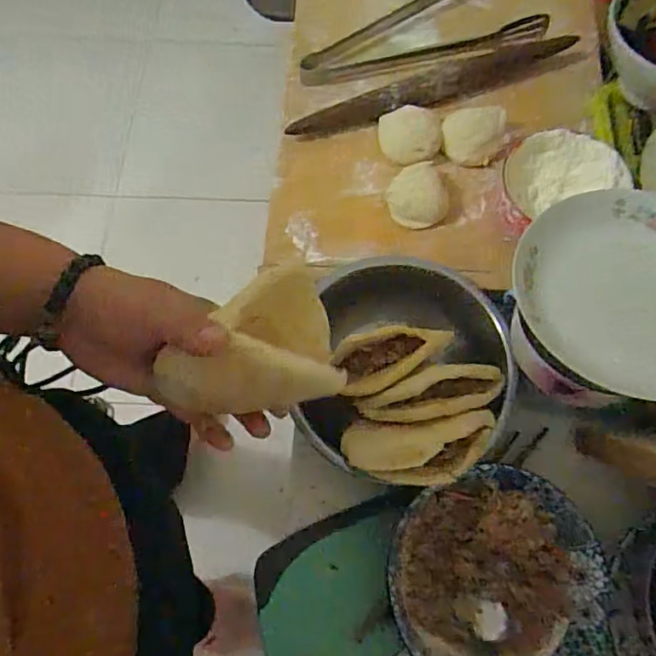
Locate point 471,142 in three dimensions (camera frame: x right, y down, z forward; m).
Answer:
(0.150, -0.194, 0.579)

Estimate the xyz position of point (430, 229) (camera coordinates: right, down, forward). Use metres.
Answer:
(0.105, -0.100, 0.565)

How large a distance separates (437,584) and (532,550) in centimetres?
8.0

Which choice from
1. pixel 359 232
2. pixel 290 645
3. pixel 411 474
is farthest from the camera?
pixel 359 232

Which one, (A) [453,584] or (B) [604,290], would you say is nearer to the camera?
(A) [453,584]

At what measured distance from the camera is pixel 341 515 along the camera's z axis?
497 mm

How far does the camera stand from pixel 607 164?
53.2cm

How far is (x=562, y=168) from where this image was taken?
54.4 centimetres

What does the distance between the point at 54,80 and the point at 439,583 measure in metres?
0.54

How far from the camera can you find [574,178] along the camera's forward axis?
1.778ft

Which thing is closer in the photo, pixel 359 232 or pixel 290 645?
pixel 290 645

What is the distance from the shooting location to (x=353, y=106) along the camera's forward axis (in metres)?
0.60

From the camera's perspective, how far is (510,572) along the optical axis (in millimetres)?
437

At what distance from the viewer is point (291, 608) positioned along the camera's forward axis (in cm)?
46.9

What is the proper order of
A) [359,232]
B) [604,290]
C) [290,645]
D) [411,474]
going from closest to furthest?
[411,474]
[290,645]
[604,290]
[359,232]

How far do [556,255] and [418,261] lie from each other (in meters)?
0.13

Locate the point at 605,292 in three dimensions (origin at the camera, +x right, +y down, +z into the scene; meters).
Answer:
(0.254, -0.032, 0.506)

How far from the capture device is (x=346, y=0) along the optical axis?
742 mm

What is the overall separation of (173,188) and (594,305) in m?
0.46

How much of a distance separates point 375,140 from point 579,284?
0.846 ft

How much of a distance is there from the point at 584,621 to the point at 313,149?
1.663 feet

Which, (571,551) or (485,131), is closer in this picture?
(571,551)

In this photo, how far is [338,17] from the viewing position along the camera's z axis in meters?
0.75
